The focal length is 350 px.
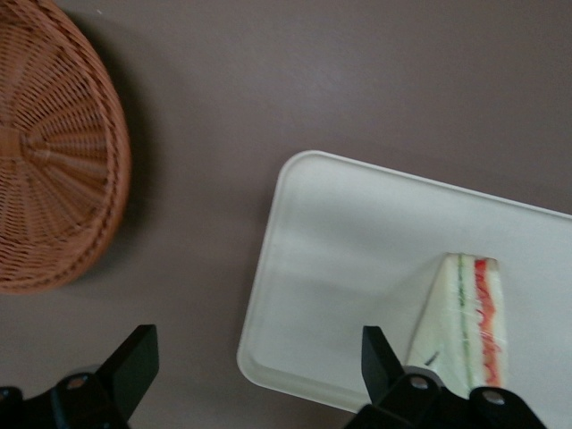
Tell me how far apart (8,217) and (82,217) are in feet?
0.288

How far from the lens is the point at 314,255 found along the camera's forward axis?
14.00 inches

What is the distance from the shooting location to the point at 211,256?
0.370 metres

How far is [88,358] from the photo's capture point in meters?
0.419

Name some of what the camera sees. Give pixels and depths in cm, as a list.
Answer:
- tray (340, 241): 34.9 cm
- empty basket (50, 170): 35.3 cm

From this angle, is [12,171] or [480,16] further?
[12,171]

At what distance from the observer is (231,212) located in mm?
356

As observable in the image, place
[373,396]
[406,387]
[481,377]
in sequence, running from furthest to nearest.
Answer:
[481,377], [373,396], [406,387]

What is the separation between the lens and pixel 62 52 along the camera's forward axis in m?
0.321

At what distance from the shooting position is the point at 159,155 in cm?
35.0

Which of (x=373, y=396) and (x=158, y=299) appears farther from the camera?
(x=158, y=299)

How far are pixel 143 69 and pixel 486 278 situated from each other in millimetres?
382

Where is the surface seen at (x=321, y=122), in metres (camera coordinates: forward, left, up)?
(0.326, -0.031, 0.091)

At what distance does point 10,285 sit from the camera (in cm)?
34.3

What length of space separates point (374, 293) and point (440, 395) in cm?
26.3

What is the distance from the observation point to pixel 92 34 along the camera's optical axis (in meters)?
0.330

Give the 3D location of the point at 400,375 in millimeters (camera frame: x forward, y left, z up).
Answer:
(111, -36, -50)

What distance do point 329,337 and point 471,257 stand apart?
16.6 cm
